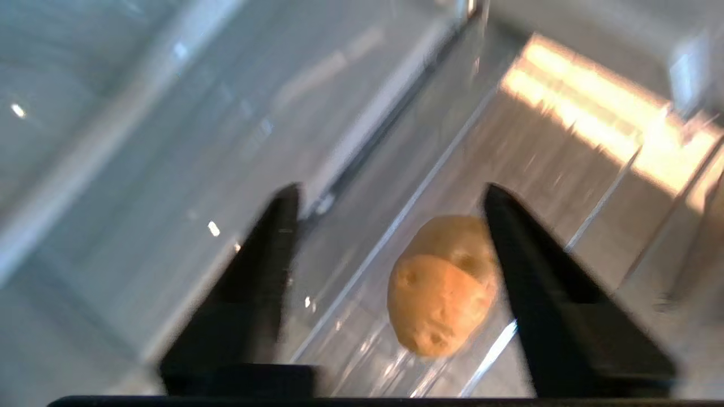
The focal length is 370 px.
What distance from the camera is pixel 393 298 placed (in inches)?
8.39

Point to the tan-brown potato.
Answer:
(440, 286)

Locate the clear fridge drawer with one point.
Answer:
[339, 340]
